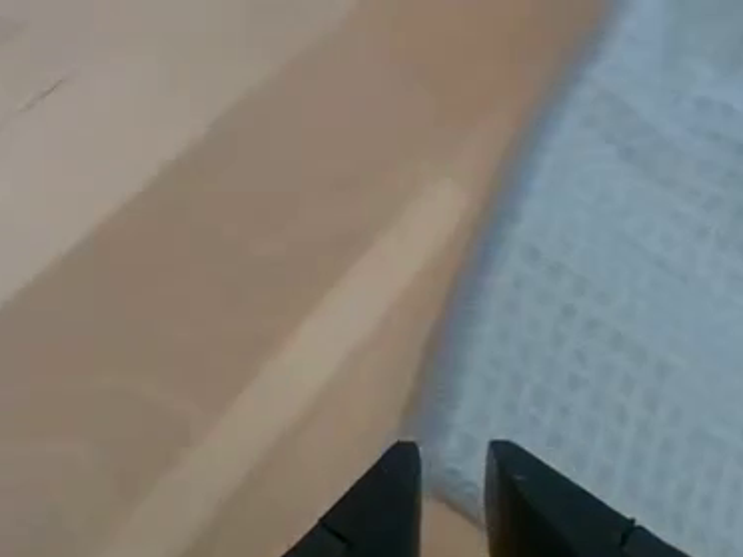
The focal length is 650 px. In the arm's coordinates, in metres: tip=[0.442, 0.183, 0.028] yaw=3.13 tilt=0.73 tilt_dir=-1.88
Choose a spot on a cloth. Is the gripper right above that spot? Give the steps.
Cloth: pixel (734, 338)
Where the gripper would land: (404, 501)
Error right in the picture: about 0.087 m
Error up in the picture: about 0.043 m
Picture right, in the arm's axes = (cos(yaw), sin(yaw)) = (cos(3.13), sin(3.13)) = (-1.000, 0.012)
Picture up, in the arm's axes = (-sin(yaw), cos(yaw)) = (-0.012, -1.000)
Move = error right * picture right + error up * picture up = 0.087 * (-1.000, 0.012) + 0.043 * (-0.012, -1.000) = (-0.088, -0.042) m
New position = tip + move = (0.442, 0.183) + (-0.088, -0.042) = (0.354, 0.141) m
Length of the move = sqrt((-0.088)^2 + (-0.042)^2) = 0.098 m
Lined up (within 0.02 m)? 0.098 >= 0.02, so no
